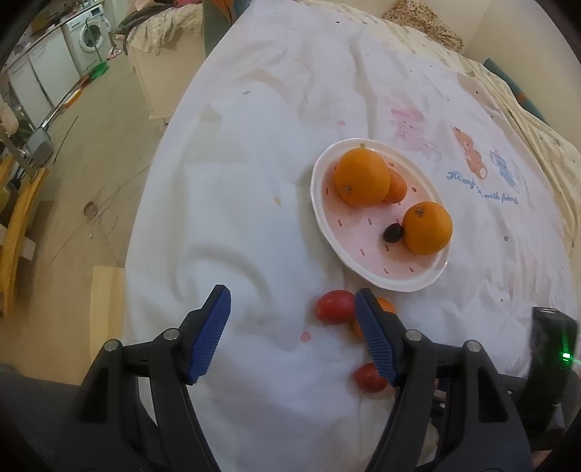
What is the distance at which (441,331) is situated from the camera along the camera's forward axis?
8.01 inches

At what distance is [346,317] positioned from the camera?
0.590 feet

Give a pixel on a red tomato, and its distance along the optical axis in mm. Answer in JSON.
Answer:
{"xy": [334, 306], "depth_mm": 179}

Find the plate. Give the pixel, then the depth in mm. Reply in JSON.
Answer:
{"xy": [378, 269], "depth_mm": 221}

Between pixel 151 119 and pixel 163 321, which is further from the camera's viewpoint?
pixel 151 119

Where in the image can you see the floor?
[91,163]

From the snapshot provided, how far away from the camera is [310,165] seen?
0.25m

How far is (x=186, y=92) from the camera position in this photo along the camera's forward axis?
0.25 metres

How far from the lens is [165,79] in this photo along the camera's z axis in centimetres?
55.3

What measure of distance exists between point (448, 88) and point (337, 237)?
0.68 m

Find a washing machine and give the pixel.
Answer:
(91, 36)

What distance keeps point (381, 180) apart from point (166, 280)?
0.23 m

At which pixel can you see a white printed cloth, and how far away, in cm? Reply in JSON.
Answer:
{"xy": [254, 163], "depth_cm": 21.6}

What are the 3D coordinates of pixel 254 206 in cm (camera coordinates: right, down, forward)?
(-3.4, -2.4, 20.0)

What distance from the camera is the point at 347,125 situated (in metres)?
0.29

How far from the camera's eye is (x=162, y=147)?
0.24 metres

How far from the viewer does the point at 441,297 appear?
22.3cm

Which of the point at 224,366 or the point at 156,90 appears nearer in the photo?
the point at 224,366

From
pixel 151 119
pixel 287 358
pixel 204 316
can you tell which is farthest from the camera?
pixel 151 119

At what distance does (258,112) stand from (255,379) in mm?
289

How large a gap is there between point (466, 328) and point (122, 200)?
1066 mm

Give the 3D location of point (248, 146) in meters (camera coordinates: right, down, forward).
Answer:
(-0.046, -0.092, 0.223)
